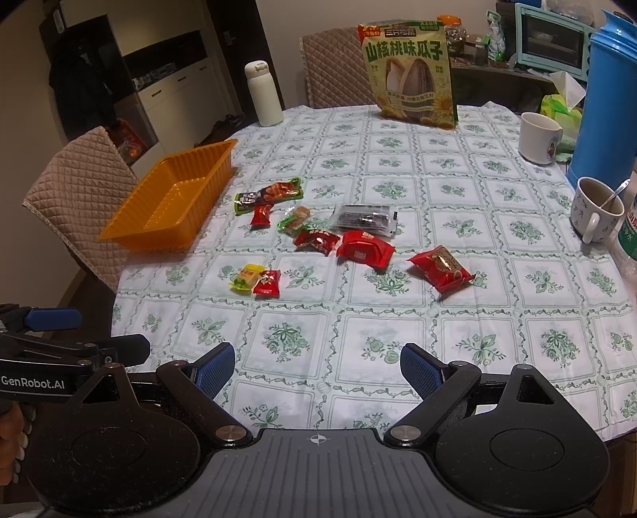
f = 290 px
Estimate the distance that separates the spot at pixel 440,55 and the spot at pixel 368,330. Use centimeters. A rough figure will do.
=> 53
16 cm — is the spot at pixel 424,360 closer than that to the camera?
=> yes
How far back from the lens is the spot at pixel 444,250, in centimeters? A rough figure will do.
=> 31
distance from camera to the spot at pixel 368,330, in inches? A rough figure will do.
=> 12
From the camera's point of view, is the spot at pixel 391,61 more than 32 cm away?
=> yes
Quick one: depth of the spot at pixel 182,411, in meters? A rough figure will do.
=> 0.07
